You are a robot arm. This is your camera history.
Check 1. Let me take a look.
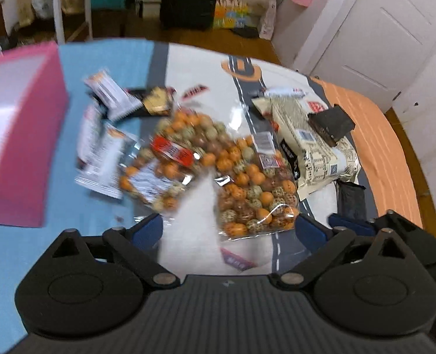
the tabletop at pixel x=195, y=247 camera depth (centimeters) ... 21.4
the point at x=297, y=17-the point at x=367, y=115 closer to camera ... point at x=367, y=115
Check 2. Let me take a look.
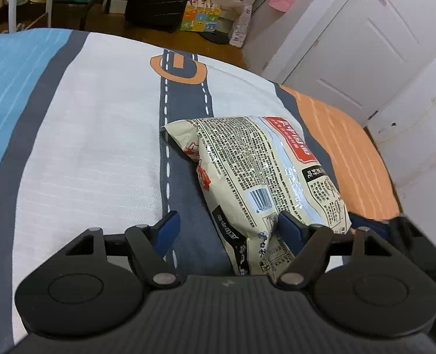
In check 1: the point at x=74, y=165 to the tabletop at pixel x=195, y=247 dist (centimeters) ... 17.5
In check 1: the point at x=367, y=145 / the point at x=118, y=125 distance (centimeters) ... 43.6
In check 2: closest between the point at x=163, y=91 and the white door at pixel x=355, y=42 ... point at x=163, y=91
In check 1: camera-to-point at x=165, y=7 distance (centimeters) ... 102.2
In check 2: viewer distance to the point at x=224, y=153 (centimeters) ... 16.1
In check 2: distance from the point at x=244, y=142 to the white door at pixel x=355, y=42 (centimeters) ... 115.1
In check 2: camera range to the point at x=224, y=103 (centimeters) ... 25.9
